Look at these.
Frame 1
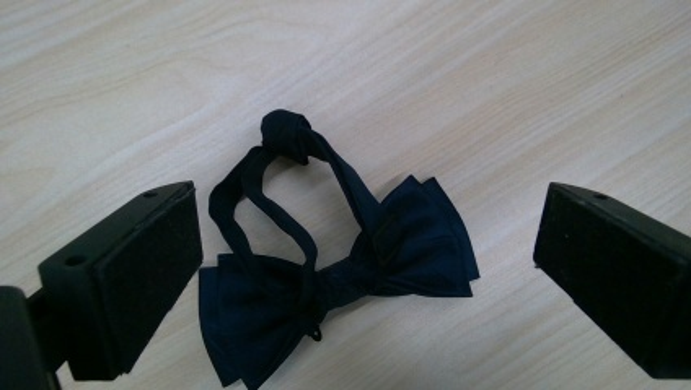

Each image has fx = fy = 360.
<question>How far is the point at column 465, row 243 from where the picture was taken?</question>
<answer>0.156 m.</answer>
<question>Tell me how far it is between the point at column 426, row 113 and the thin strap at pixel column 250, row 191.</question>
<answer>0.089 m.</answer>
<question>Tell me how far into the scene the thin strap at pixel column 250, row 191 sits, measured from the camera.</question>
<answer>0.152 m.</answer>
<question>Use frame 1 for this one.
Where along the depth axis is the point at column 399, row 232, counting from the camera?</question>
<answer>0.145 m.</answer>
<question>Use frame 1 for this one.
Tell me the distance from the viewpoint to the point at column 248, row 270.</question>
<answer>0.145 m.</answer>
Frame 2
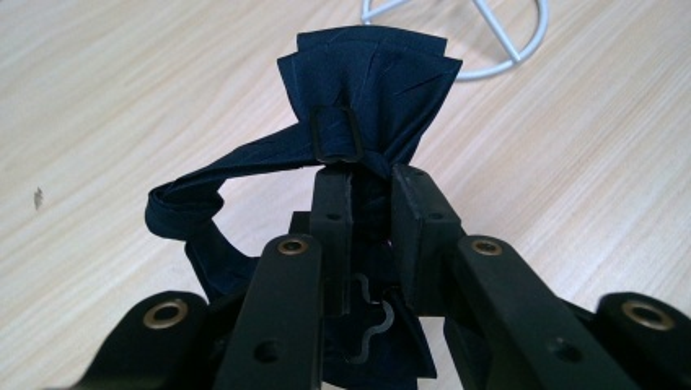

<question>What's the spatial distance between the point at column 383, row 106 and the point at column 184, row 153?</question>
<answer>0.171 m.</answer>
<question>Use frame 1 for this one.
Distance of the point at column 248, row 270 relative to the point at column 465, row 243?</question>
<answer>0.094 m.</answer>
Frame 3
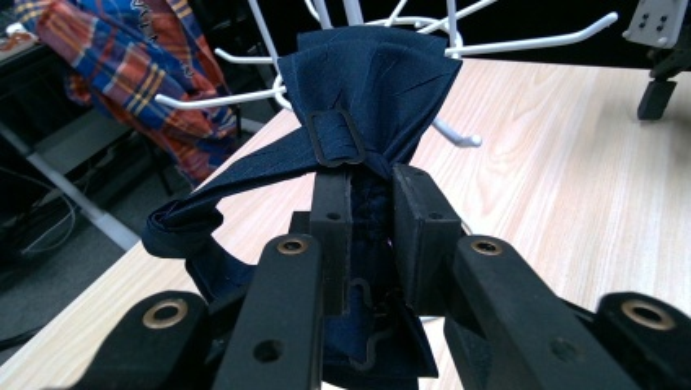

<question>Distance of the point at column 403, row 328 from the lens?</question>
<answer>0.110 m.</answer>
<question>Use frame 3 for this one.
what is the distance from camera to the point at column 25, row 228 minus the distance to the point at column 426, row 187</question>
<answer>1.659 m.</answer>
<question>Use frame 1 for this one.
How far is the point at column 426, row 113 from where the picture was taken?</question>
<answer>0.167 m.</answer>
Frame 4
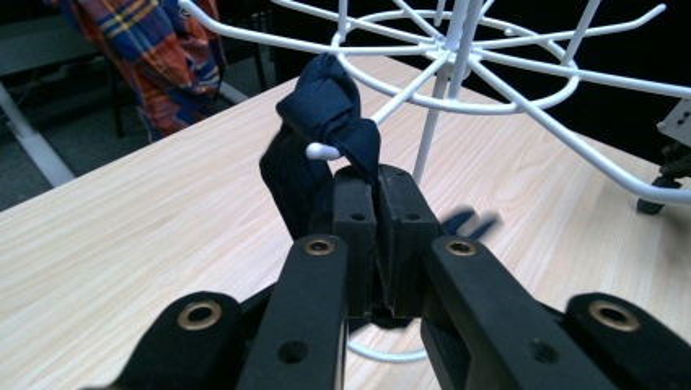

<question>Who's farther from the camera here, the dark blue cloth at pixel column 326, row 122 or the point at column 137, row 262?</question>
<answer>The point at column 137, row 262.</answer>
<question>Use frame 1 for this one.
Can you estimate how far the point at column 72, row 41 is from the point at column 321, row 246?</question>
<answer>0.152 m.</answer>
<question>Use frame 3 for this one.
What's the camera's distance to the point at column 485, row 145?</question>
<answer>0.417 m.</answer>
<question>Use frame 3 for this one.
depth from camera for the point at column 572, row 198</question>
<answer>0.339 m.</answer>
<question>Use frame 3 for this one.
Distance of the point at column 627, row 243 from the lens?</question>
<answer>0.298 m.</answer>
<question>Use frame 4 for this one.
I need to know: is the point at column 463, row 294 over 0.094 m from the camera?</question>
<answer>No.</answer>
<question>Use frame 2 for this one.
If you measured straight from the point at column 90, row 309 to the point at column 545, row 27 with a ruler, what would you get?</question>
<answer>0.356 m.</answer>
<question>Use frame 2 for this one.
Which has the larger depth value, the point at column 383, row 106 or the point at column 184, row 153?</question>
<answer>The point at column 184, row 153.</answer>
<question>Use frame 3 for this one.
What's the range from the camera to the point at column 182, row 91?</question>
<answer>0.925 m.</answer>
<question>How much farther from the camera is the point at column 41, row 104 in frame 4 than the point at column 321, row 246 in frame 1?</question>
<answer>1.440 m.</answer>
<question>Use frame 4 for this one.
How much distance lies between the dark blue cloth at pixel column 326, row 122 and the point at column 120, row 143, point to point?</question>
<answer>1.644 m.</answer>
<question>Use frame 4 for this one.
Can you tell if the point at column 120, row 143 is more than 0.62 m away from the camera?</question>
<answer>Yes.</answer>
